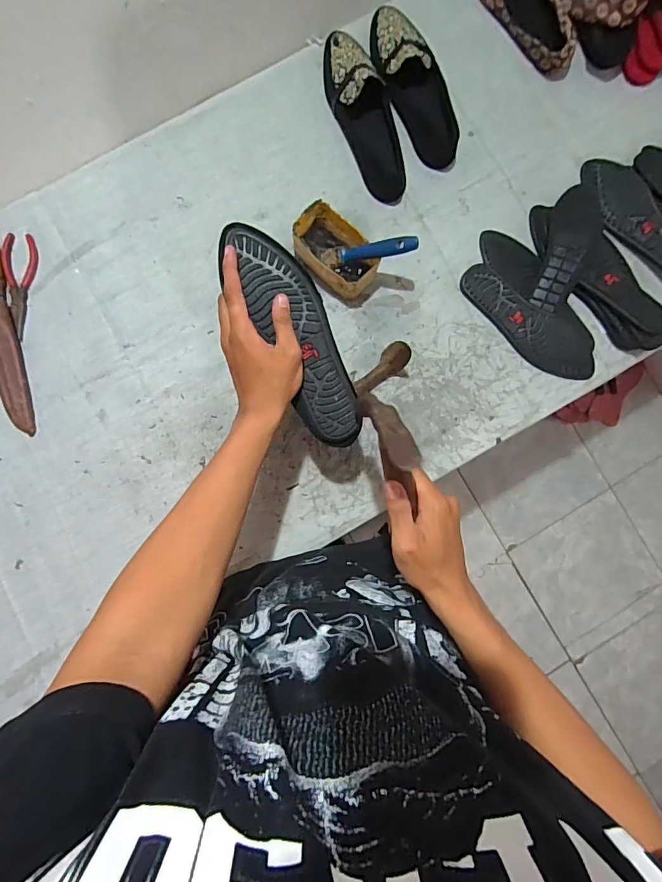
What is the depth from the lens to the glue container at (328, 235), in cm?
64.6
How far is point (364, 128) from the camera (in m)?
0.630
